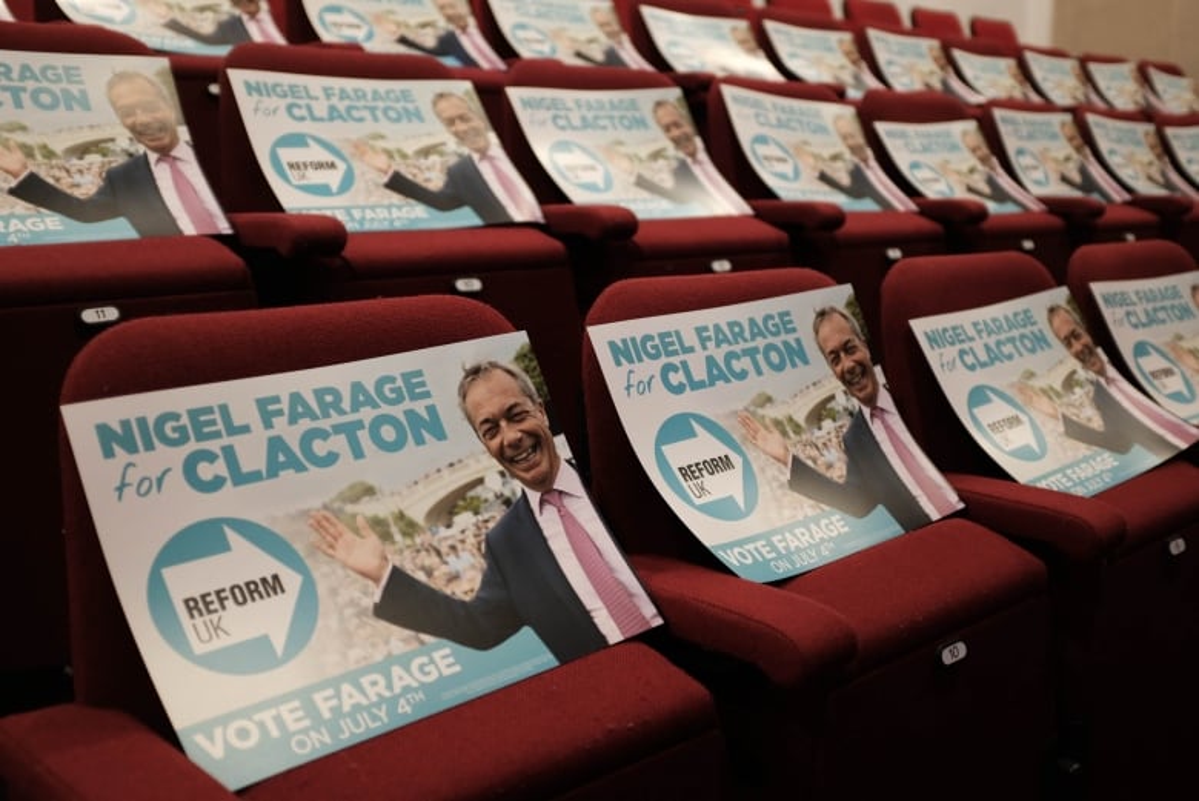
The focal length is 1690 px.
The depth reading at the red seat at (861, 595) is 1.78 m.
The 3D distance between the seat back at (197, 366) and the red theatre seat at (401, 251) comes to 0.75 m.
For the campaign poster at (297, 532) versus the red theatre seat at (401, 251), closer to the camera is the campaign poster.
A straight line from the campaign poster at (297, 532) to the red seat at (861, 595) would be 0.60 m long.
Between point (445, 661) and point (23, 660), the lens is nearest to point (445, 661).
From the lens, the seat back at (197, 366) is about 1.58 m away.
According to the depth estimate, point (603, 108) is 2.98 m from the camera.
